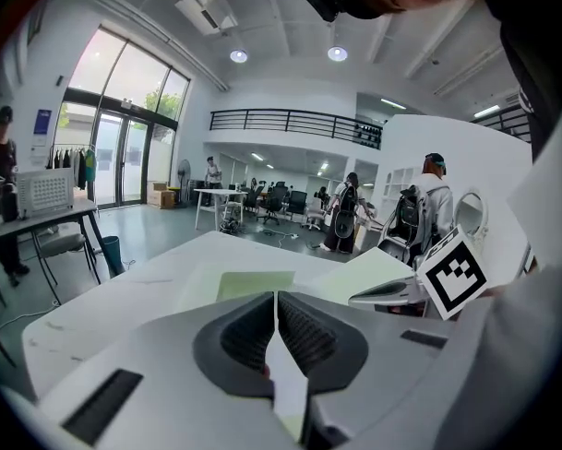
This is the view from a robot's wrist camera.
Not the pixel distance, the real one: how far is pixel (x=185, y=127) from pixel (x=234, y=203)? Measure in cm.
about 386.2 centimetres
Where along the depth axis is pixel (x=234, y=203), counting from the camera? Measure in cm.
about 363.8 centimetres
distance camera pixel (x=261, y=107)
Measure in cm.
about 456.9 centimetres
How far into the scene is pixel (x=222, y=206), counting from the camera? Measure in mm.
about 2951 millimetres
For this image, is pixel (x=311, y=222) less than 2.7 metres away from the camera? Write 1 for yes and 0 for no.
0
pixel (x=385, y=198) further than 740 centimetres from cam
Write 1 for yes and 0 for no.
0
